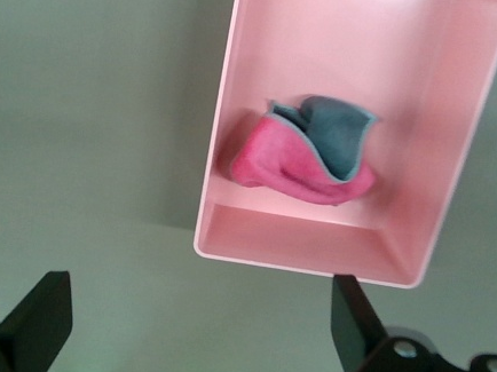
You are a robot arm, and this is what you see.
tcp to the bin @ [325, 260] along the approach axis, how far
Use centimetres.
roughly 30.7 cm
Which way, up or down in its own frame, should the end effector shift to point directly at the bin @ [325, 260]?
down
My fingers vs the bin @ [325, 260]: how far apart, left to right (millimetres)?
113 mm to the right
